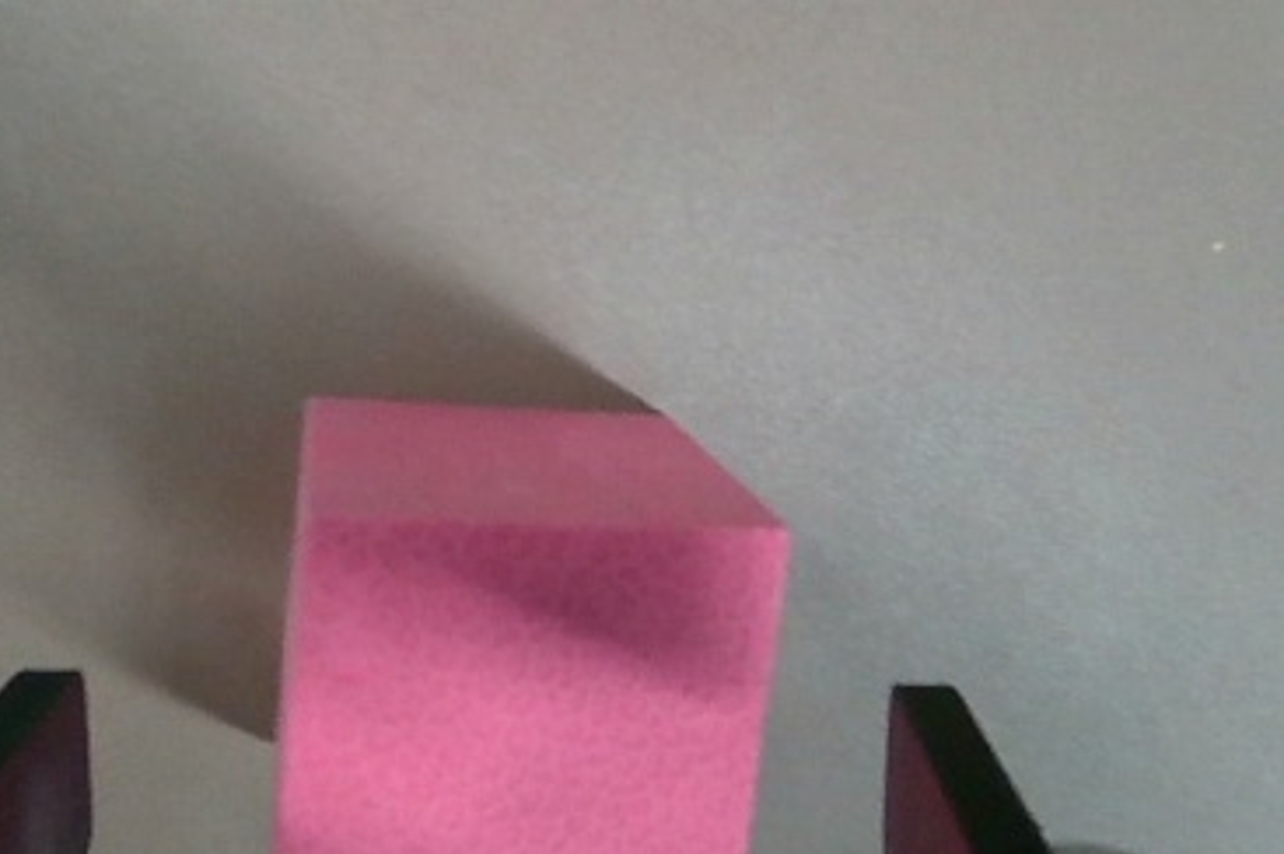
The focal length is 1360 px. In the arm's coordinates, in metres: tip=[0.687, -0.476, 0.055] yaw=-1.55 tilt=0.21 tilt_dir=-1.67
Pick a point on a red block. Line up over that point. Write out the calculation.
Red block: at (519, 736)
Spot straight below the gripper: (489, 751)
Error right in the picture ~ 0.003 m
Error up in the picture ~ 0.004 m
Picture right, in the arm's axes = (cos(yaw), sin(yaw)) = (cos(-1.55), sin(-1.55)) = (0.021, -1.000)
Picture up, in the arm's axes = (-sin(yaw), cos(yaw)) = (1.000, 0.021)
Move = error right * picture right + error up * picture up = 0.003 * (0.021, -1.000) + 0.004 * (1.000, 0.021) = (0.004, -0.003) m
Goal = tip + move = (0.687, -0.476) + (0.004, -0.003) = (0.691, -0.479) m
Length of the move = sqrt(0.004**2 + (-0.003)**2) = 0.005 m
Lined up before moving (within 0.02 m)? 0.005 < 0.02, so yes
